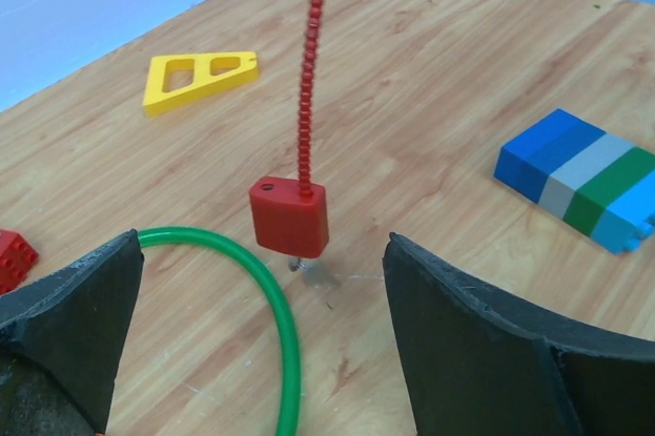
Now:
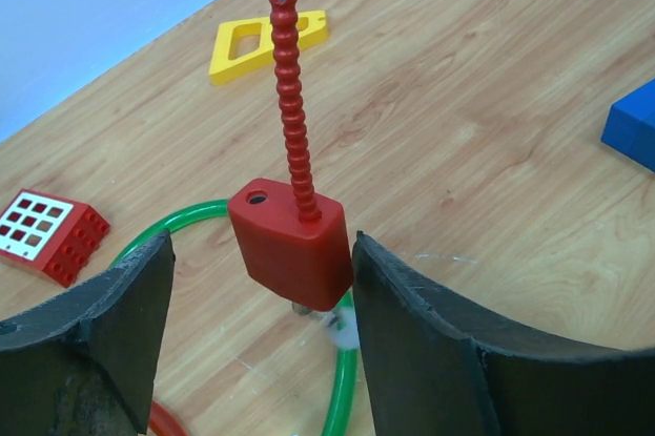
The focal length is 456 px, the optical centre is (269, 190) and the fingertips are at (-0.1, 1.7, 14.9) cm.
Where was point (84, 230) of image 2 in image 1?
[12, 260]
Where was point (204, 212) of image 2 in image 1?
[144, 240]
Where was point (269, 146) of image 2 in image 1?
[206, 177]
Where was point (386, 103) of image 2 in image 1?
[314, 139]
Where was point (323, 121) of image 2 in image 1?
[257, 153]
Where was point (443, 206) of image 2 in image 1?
[369, 232]
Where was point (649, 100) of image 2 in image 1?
[529, 144]
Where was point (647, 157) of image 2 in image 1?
[528, 189]
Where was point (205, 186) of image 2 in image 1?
[141, 215]
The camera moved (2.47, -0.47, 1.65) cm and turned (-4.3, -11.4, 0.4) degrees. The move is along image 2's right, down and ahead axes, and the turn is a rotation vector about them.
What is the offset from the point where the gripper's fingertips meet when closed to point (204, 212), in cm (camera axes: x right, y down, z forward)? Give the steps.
Same point in image 1: (144, 240)
Lens distortion: small
Without the rotation = (144, 240) rotated by (4.3, 11.4, -0.4) degrees = (238, 205)
Parallax in x = 238 - 204 = 34 px
Pixels from centre = 238 - 269 = -31 px
Depth = (focal length * move right - pixels from centre * move ahead) / parallax = (456 * 2.47 - (-31) * 1.65) / 34 = (1126.32 - (-51.15)) / 34 = 1177.47 / 34 = 34.6 cm
Right of the camera = (x - centre x) * depth / focal length = (204 - 269) * 34.6 / 456 = -4.9 cm
Down from the camera = (y - centre y) * depth / focal length = (212 - 190) * 34.6 / 456 = 1.7 cm
From the fingertips = (right, down, depth) - fingertips = (-4.9, 1.7, 34.6) - (-0.1, 1.7, 14.9) = (-4.8, 0.0, 19.7) cm
Would the fingertips close on that exact spot? no
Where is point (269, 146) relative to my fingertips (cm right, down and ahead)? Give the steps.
Same point in image 1: (206, 177)
Lens distortion: small
Without the rotation = (206, 177) rotated by (4.3, 11.4, -0.4) degrees = (297, 143)
Parallax in x = 297 - 269 = 28 px
Pixels from centre = 297 - 269 = 28 px
Depth = (focal length * move right - pixels from centre * move ahead) / parallax = (456 * 2.47 - 28 * 1.65) / 28 = (1126.32 - 46.2) / 28 = 1080.12 / 28 = 38.6 cm
Right of the camera = (x - centre x) * depth / focal length = (269 - 269) * 38.6 / 456 = 0.0 cm
Down from the camera = (y - centre y) * depth / focal length = (146 - 190) * 38.6 / 456 = -3.7 cm
From the fingertips = (right, down, depth) - fingertips = (0.0, -3.7, 38.6) - (-0.1, 1.7, 14.9) = (0.1, -5.4, 23.7) cm
Would the fingertips close on that exact spot? no
